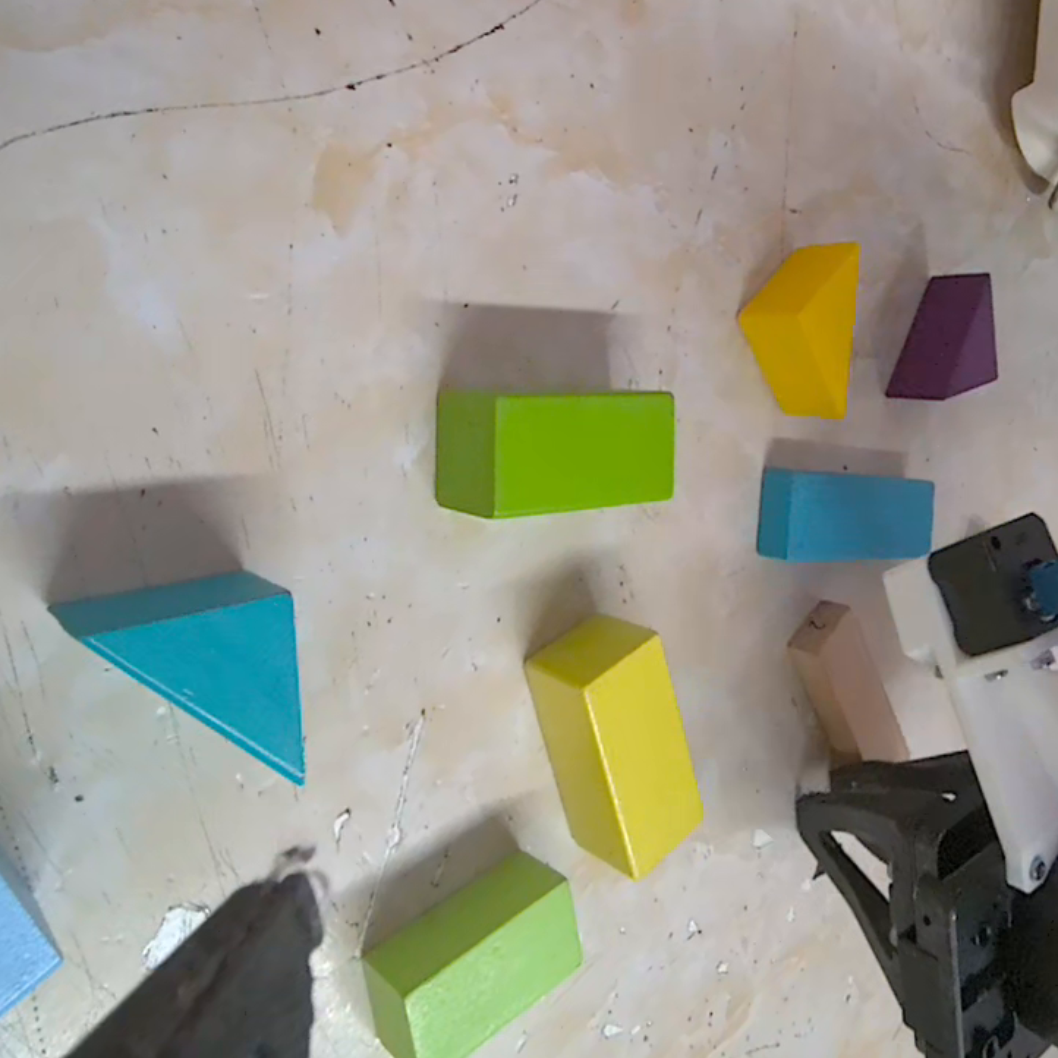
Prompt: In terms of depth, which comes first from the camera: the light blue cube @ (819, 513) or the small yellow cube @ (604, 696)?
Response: The small yellow cube.

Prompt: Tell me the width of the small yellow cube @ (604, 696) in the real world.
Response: Approximately 39mm.

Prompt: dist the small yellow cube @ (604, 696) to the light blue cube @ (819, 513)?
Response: Roughly 117mm.

